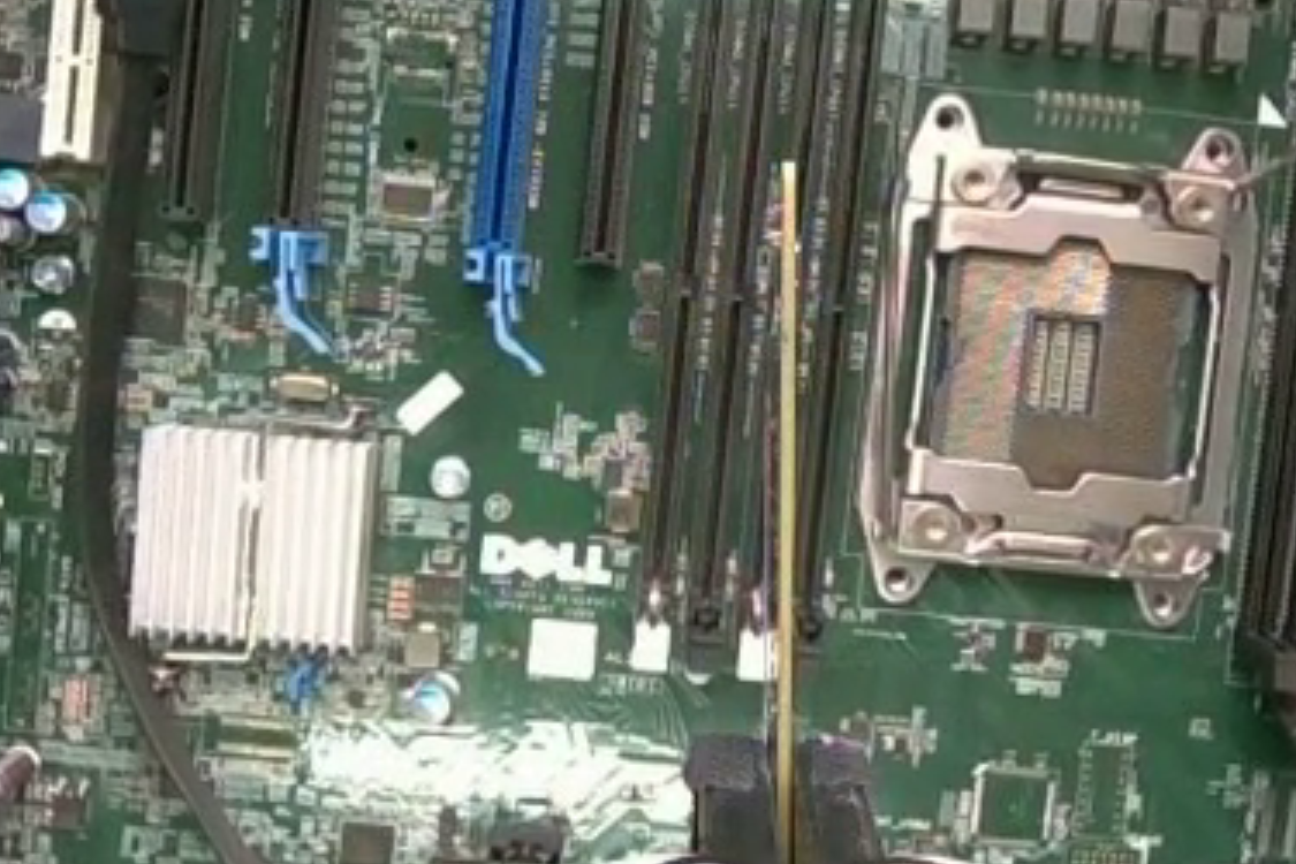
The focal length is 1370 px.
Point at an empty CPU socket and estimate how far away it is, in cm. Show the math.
Pixel: (1059, 361)
Opposite edges: (1039, 568), (1077, 158)
Apparent size = sqrt((1077 - 1039)**2 + (568 - 158)**2) = 412 px
Real size ~ 8.4 cm
Distance from the camera = focal length * real size / apparent size = 1370 * 8.4 / 412 = 27.9 cm
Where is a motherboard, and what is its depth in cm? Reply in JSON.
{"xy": [440, 706], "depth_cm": 27.8}
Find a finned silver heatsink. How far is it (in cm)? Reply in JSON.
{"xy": [254, 537], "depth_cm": 26.9}
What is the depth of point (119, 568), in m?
0.273
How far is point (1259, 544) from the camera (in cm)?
28.0
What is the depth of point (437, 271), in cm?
27.4
